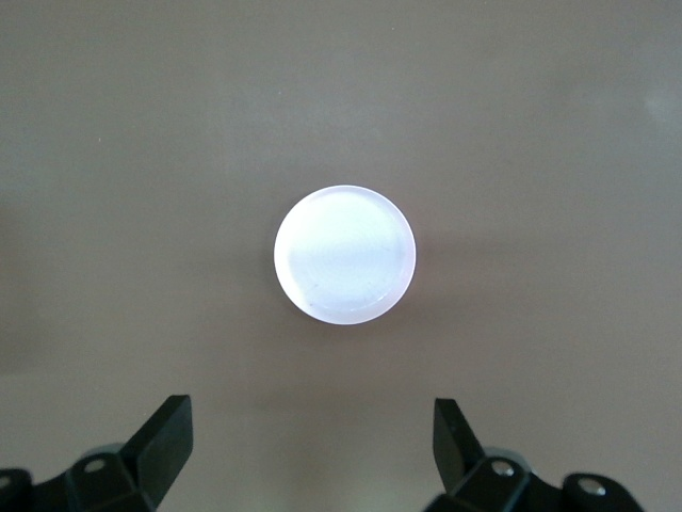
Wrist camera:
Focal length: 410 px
Tell me how far into the scene the spot at <294, 366> sits, measured from the camera. In cm, please. Use a full sentence. The camera sees the spot at <294, 366> at a depth of 58.4 cm.
How much distance separates the camera from the pink plate @ <344, 256>, in cm? Use a full sentence. The distance from the camera to the pink plate @ <344, 256> is 55.3 cm.
How far does the camera sit from the spot at <107, 363>, in cm? Use a full sentence. The spot at <107, 363> lies at roughly 58.3 cm from the camera.
Tell me the distance from the viewpoint to the spot at <499, 430>. In cm, please. Use a full sentence. The spot at <499, 430> appears at a camera distance of 60.0 cm.
How far from the spot at <197, 411> is the pink plate @ <344, 256>, in cm? Use a full sentence. The segment joining the pink plate @ <344, 256> and the spot at <197, 411> has a length of 31.2 cm.
Checking: how far is the spot at <523, 377> from my camera right now, in cm? Use a full sentence. The camera is separated from the spot at <523, 377> by 58.6 cm.
For this image, determine the depth of the spot at <197, 411>. In cm, please. Use a full sentence. The image puts the spot at <197, 411> at a depth of 59.6 cm.
